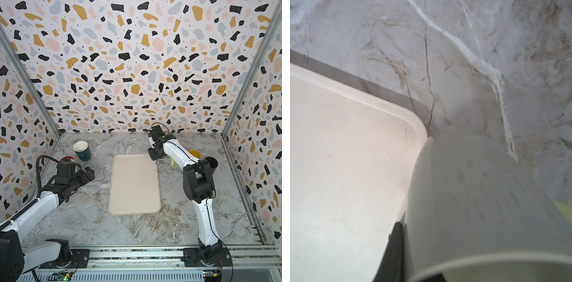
Looking through the camera, the spot at pixel x=343, y=167 is about 15.6cm away.
Looking through the camera, the spot at pixel x=544, y=188 is about 19.9cm away.
Looking through the camera, the spot at pixel x=437, y=65 is about 17.3cm away.
Looking through the camera, the spot at pixel x=311, y=41 is about 14.8cm away.
Looking through the camera, the spot at pixel x=303, y=268 is about 15.1cm away.
